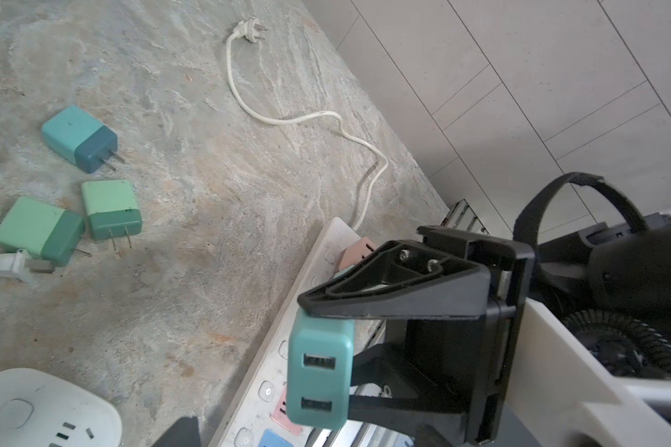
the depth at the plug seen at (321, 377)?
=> Depth: 0.121 metres.
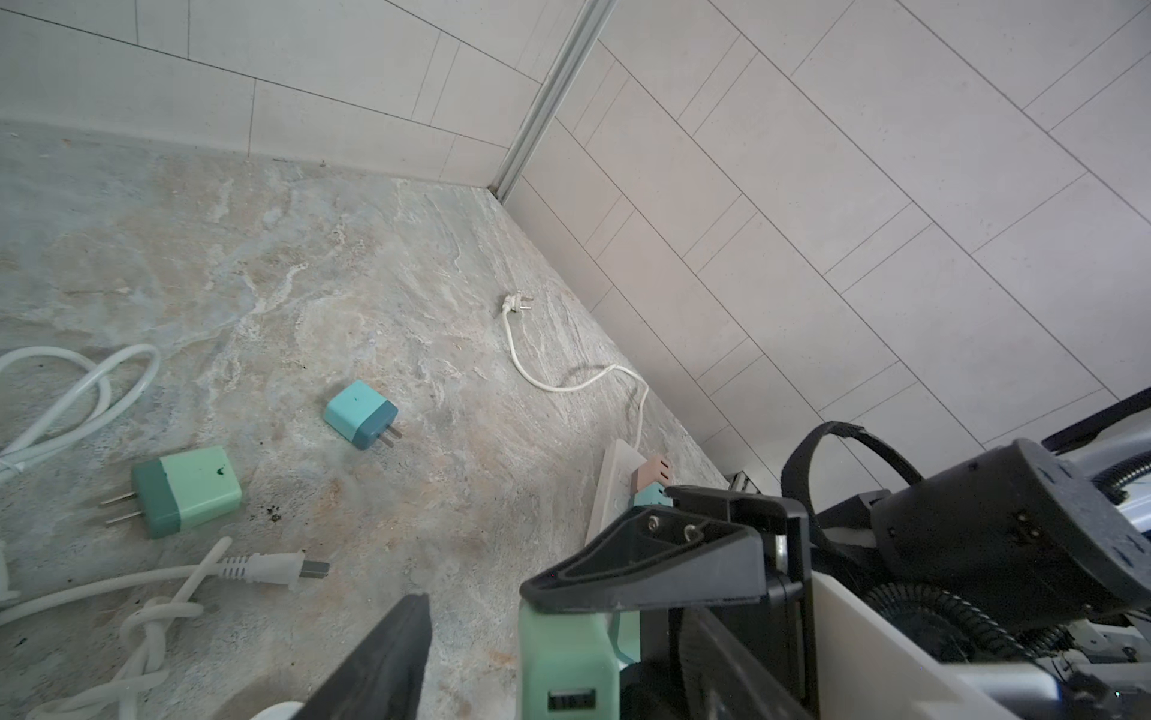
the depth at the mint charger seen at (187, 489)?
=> Depth: 0.248 metres.
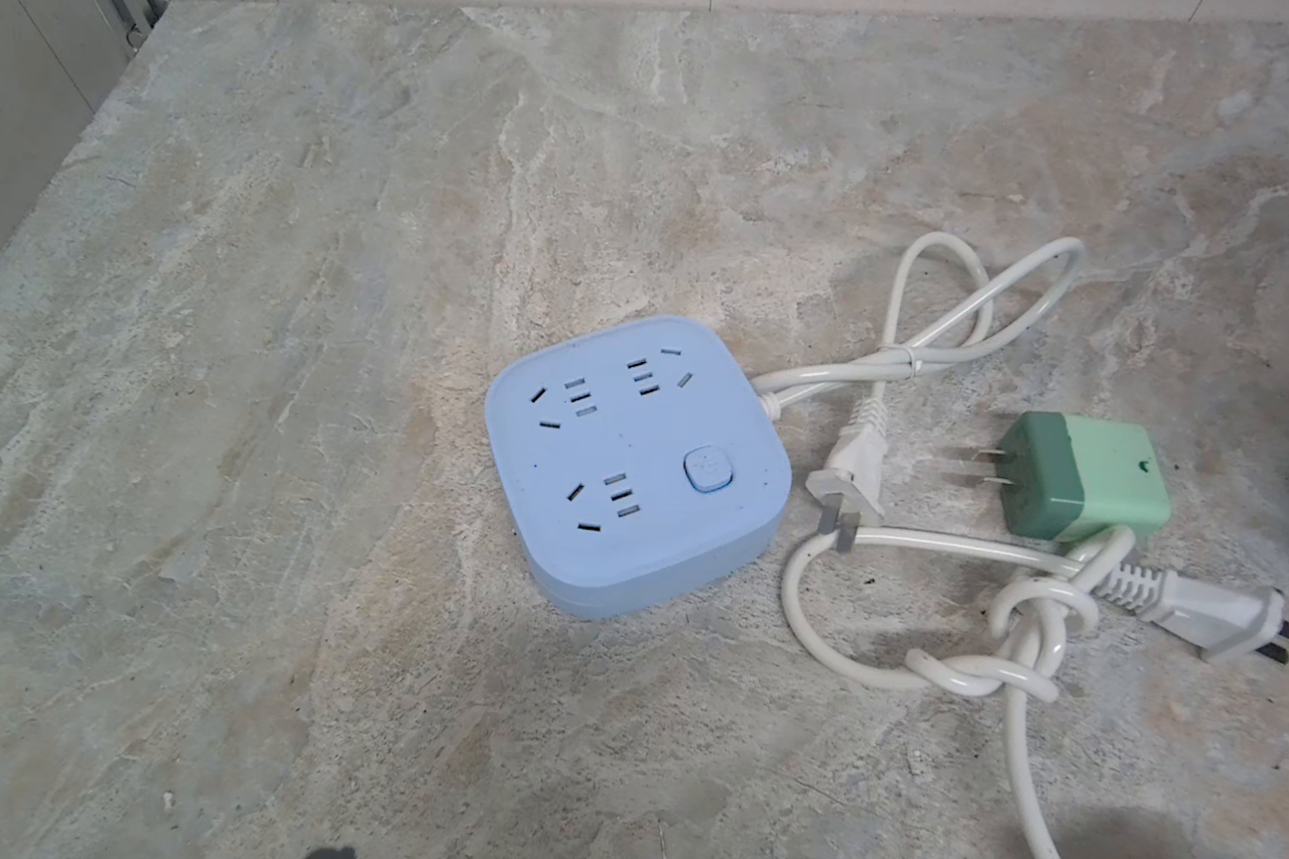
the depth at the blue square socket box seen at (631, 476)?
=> Depth: 0.229 metres.
